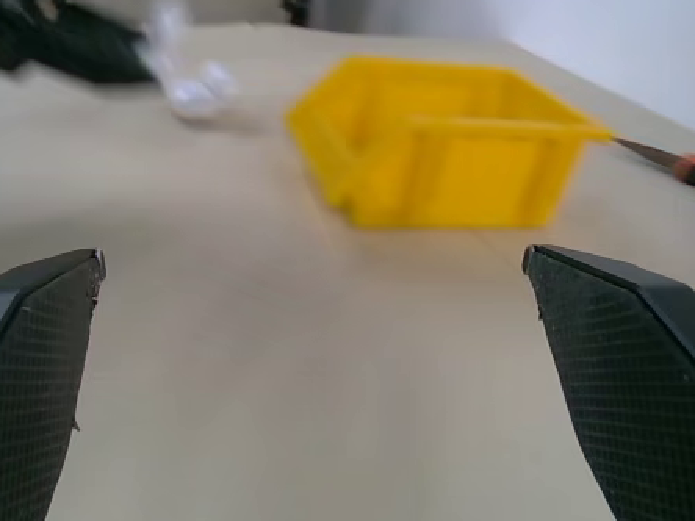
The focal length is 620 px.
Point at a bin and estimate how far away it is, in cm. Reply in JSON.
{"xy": [453, 146], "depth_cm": 36.9}
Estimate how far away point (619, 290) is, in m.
0.077
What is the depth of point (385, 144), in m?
0.355
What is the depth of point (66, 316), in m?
0.086
